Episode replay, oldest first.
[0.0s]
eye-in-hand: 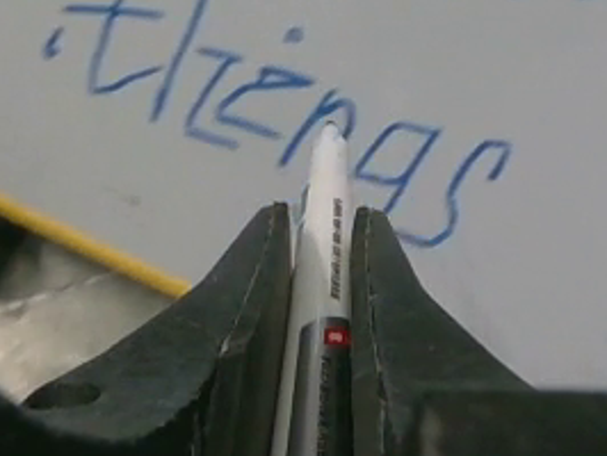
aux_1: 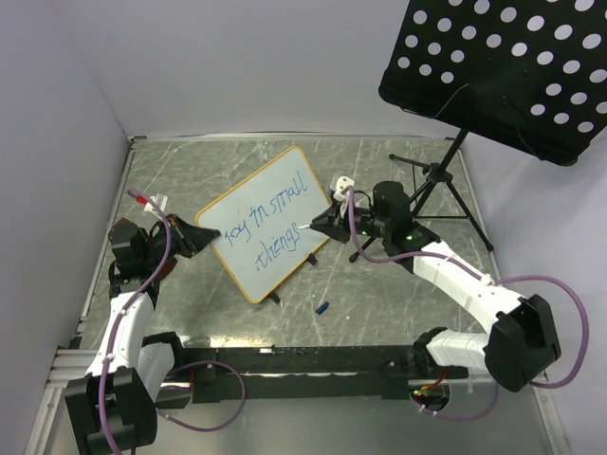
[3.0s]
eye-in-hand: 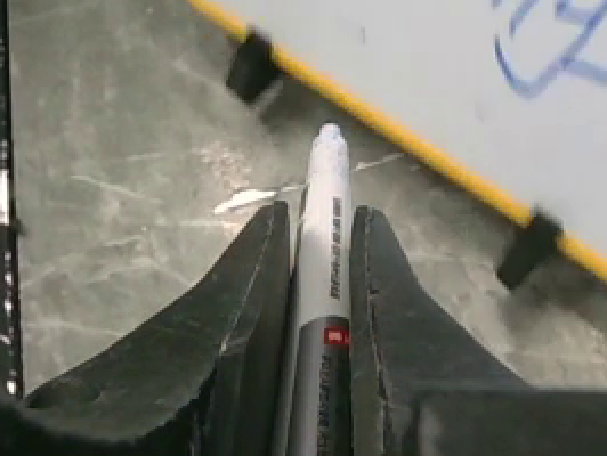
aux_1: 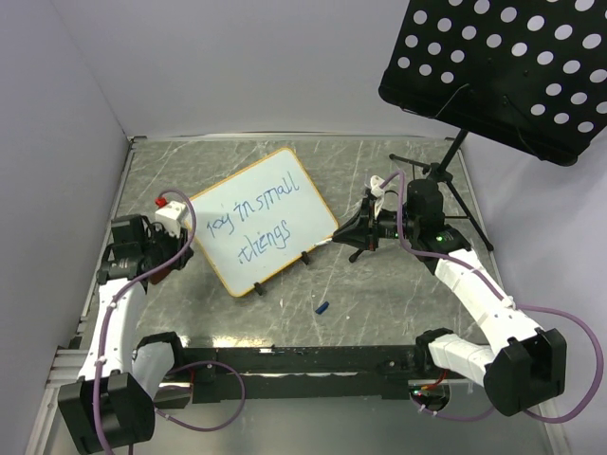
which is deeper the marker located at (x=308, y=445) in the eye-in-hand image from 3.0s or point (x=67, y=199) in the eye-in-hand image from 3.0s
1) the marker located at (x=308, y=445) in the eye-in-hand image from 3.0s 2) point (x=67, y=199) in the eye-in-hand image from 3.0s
2

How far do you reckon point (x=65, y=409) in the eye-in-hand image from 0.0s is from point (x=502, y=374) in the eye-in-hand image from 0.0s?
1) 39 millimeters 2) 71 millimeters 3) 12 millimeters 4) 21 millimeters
1

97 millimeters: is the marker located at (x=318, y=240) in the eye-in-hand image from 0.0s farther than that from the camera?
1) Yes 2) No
1

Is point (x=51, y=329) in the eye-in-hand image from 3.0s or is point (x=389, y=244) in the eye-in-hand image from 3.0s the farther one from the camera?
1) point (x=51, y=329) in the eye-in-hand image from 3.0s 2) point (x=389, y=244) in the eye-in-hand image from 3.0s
1

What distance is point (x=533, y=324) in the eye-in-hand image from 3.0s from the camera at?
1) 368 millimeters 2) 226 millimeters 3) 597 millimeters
1

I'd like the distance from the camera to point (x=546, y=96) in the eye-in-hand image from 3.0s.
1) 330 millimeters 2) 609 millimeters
1

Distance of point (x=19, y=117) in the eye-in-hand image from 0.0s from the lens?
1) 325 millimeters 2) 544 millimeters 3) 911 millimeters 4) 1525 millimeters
1

